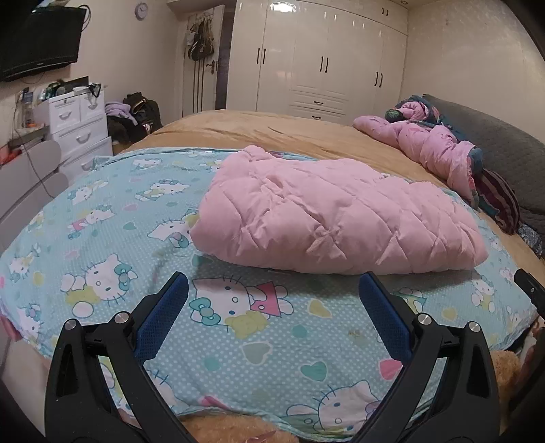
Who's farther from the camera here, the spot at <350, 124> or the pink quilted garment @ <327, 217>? the spot at <350, 124>
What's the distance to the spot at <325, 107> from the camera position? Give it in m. approximately 2.44 meters
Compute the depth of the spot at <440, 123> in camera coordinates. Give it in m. approximately 1.14 meters
